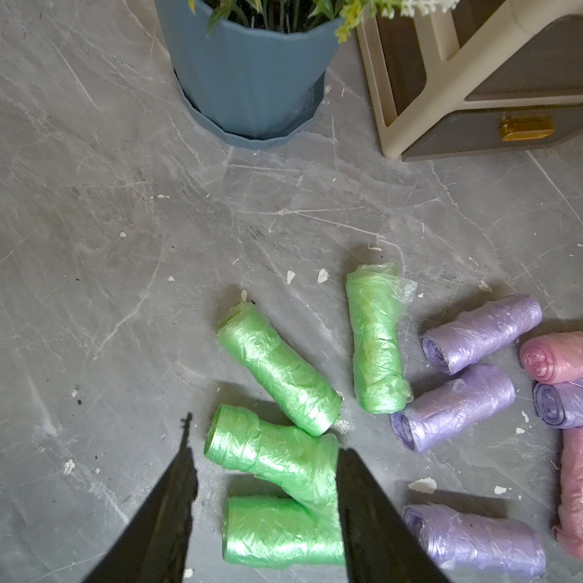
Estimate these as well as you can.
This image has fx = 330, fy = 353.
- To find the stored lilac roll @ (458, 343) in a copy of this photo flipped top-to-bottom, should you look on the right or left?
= right
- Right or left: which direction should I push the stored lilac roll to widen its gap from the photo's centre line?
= right
